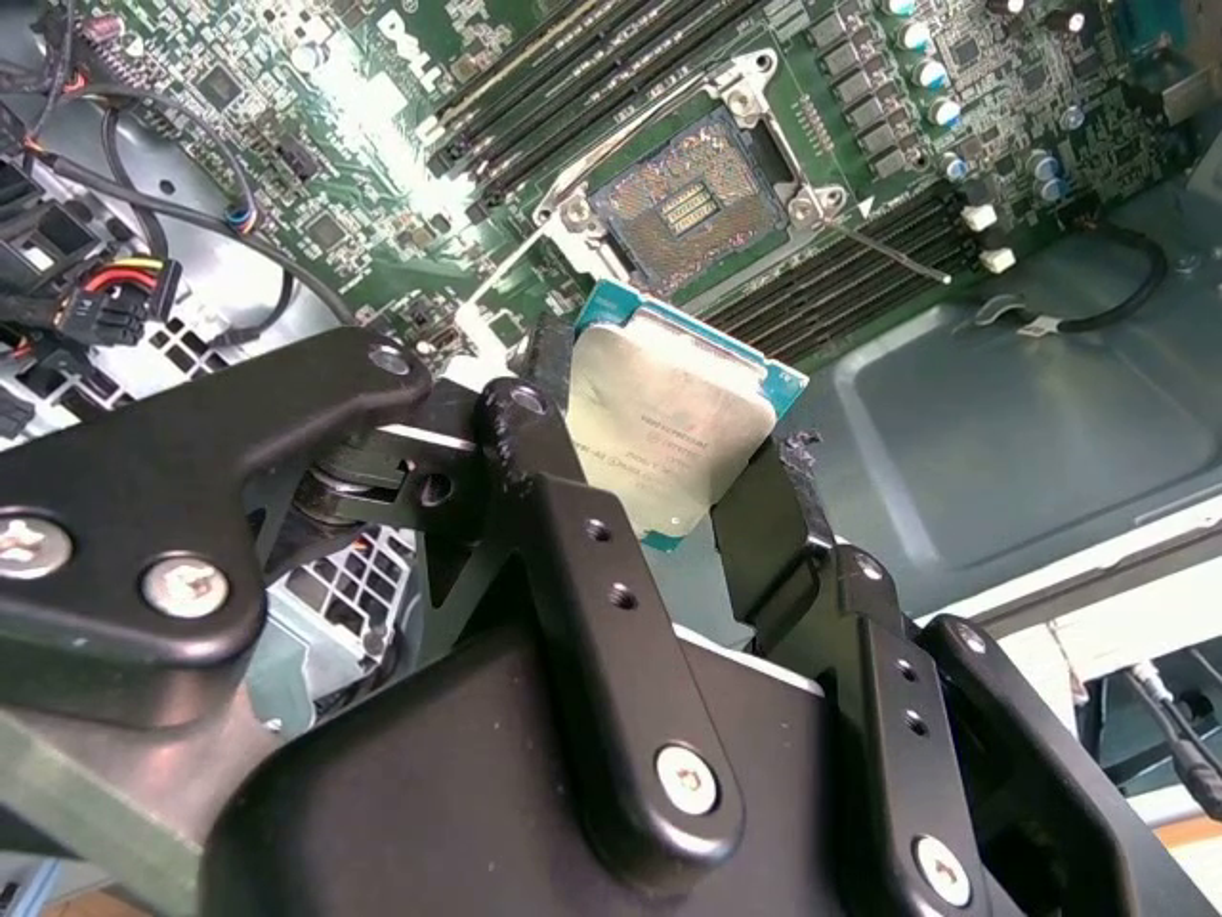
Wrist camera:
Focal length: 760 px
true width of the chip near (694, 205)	60 mm
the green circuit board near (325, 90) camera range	265 mm
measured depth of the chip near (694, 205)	284 mm
